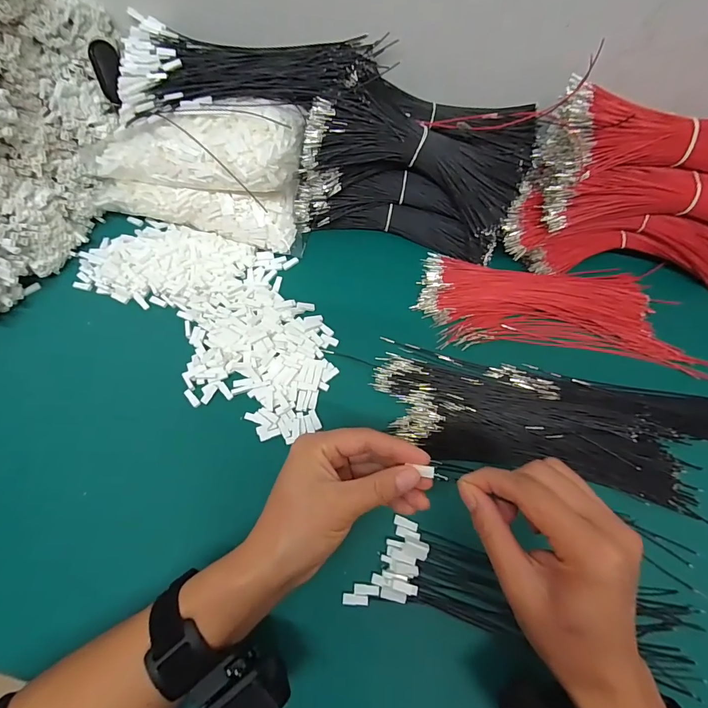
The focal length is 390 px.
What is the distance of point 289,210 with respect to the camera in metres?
0.431

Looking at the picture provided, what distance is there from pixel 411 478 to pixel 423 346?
0.170 m

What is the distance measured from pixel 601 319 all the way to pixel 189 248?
44.6 cm

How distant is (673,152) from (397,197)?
254 mm

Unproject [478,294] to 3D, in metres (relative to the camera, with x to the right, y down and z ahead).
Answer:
(0.130, -0.064, 0.418)

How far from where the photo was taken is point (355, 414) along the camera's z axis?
0.380 metres

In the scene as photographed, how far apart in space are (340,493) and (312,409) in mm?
128

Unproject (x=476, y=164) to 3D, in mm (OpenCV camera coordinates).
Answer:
(125, -197, 401)

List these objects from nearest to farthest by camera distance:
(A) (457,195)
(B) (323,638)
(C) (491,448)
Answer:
(B) (323,638), (C) (491,448), (A) (457,195)

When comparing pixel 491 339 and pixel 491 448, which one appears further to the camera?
pixel 491 339

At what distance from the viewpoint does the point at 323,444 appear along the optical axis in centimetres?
27.3

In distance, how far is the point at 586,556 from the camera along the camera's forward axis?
21.0 centimetres

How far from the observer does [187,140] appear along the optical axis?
1.243ft

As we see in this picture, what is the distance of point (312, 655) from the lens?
30.7 centimetres

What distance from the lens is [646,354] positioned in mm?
410

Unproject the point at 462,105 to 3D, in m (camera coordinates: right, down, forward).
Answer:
(0.118, -0.275, 0.423)

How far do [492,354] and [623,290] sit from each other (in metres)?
0.159

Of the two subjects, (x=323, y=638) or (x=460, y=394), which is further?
(x=460, y=394)

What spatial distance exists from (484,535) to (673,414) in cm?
25.0

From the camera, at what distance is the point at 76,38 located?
39.3 centimetres

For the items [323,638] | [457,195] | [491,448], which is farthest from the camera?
[457,195]

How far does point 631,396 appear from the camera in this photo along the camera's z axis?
0.383 m
